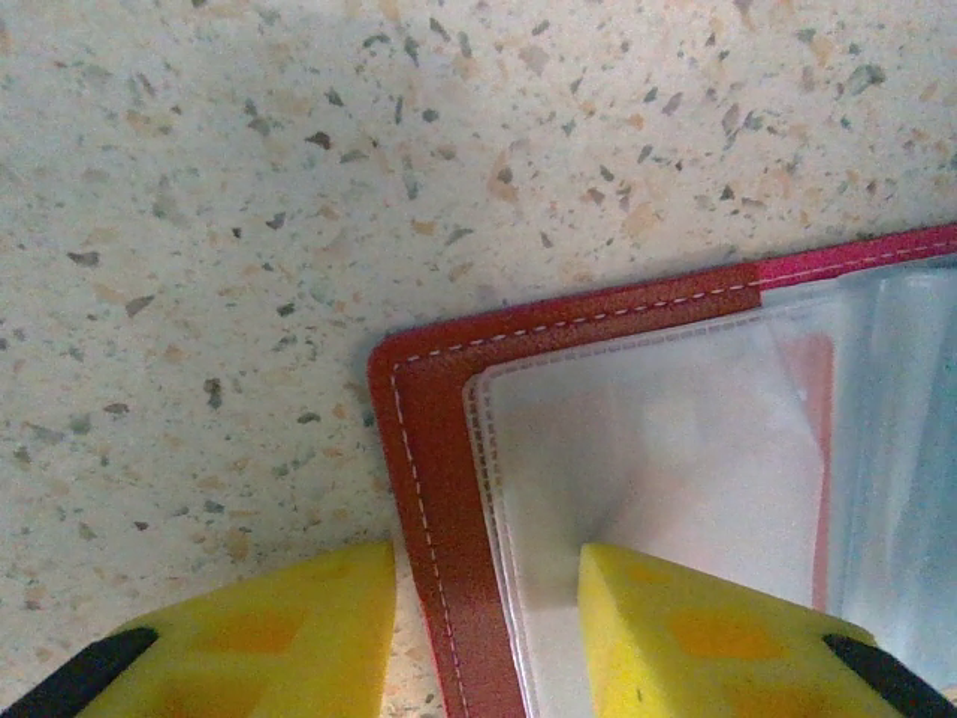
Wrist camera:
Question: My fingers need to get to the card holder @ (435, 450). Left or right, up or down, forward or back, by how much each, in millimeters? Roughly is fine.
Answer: Move 8 millimetres left, 22 millimetres up and 2 millimetres forward.

